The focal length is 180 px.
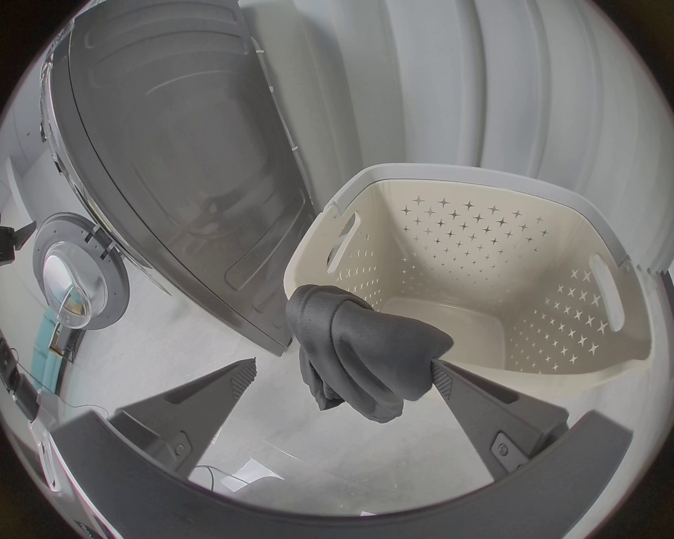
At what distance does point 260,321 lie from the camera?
366mm

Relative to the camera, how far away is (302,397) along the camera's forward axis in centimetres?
38.0

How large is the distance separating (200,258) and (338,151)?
0.469m

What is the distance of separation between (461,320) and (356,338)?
1.410ft

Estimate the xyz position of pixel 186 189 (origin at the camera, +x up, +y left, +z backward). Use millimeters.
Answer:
(110, 209, -196)

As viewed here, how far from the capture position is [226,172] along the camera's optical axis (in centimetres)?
24.9

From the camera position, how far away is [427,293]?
1.415ft

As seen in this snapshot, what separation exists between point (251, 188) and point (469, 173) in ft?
1.196

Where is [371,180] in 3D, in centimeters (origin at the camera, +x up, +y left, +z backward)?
(13.8, -5.3, -26.4)

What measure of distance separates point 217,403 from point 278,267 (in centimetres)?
36.0

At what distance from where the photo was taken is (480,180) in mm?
207

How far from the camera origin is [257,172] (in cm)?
31.2

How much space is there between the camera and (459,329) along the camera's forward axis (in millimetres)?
385

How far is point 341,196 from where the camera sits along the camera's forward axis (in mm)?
229

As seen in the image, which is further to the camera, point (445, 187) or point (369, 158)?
point (369, 158)

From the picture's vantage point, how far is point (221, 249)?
10.51 inches

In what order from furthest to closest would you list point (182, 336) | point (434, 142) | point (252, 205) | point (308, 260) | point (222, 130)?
1. point (182, 336)
2. point (434, 142)
3. point (252, 205)
4. point (222, 130)
5. point (308, 260)

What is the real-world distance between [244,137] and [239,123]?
0.093 feet

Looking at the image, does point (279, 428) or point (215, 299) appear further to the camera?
point (279, 428)

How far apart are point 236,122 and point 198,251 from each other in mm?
232

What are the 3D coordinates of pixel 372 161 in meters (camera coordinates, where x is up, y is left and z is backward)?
(0.282, -0.092, -0.434)

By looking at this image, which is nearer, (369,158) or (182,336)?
(369,158)

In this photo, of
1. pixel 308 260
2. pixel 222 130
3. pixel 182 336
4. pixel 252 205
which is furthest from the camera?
pixel 182 336
